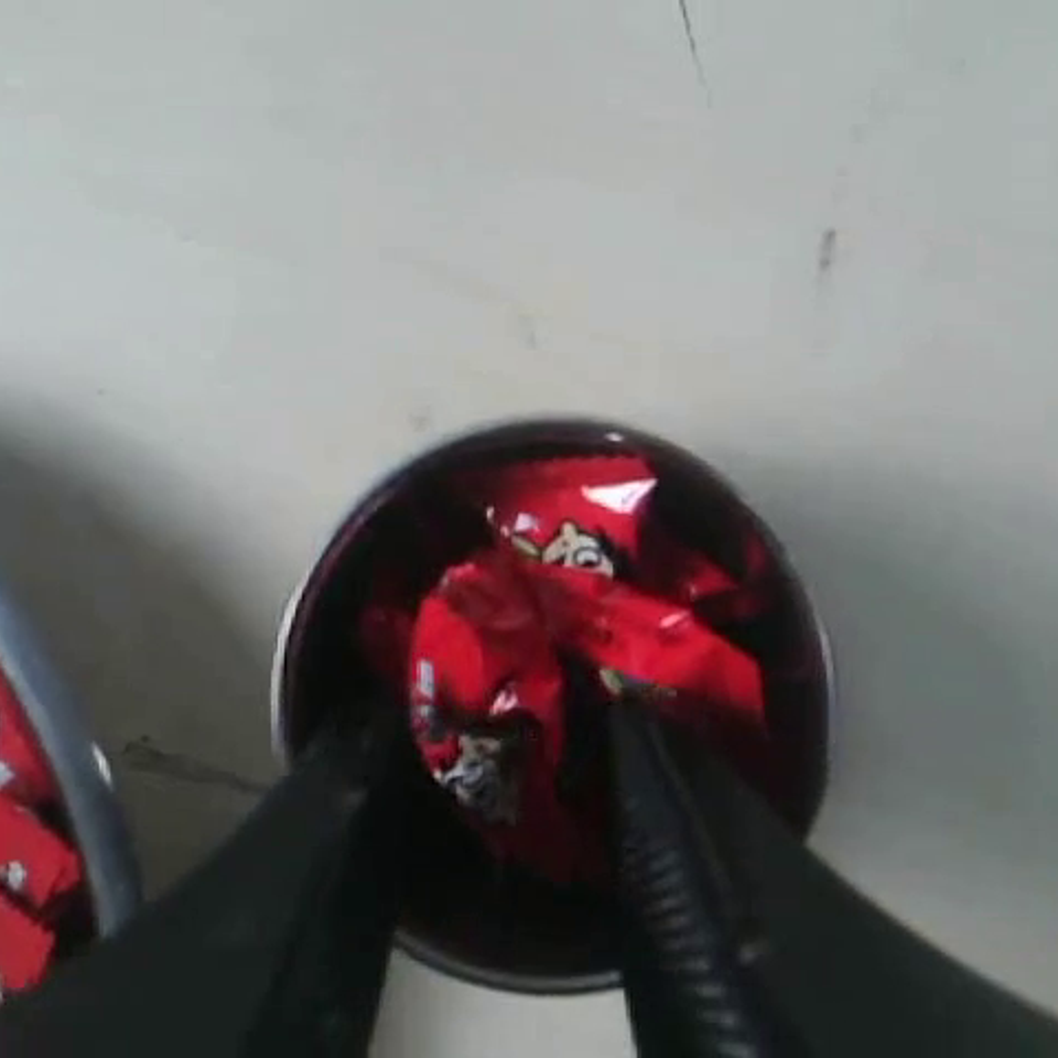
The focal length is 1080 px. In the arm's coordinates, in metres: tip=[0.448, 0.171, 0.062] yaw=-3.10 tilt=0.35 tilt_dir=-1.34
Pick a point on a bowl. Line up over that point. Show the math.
Bowl: pixel (497, 926)
Spot straight below the gripper: (512, 756)
Gap right in the picture ≈ -0.002 m
Gap up in the picture ≈ -0.022 m
Picture right, in the arm's axes = (cos(yaw), sin(yaw)) = (cos(-3.10), sin(-3.10)) = (-0.999, -0.042)
Picture up, in the arm's axes = (-sin(yaw), cos(yaw)) = (0.042, -0.999)
Move = gap right * picture right + gap up * picture up = -0.002 * (-0.999, -0.042) + (-0.022) * (0.042, -0.999) = (0.001, 0.022) m
Goal = tip + move = (0.448, 0.171) + (0.001, 0.022) = (0.449, 0.193) m
Distance to move = sqrt(0.001^2 + 0.022^2) = 0.022 m
Already lined up (within 0.02 m)? 0.022 >= 0.02, so no
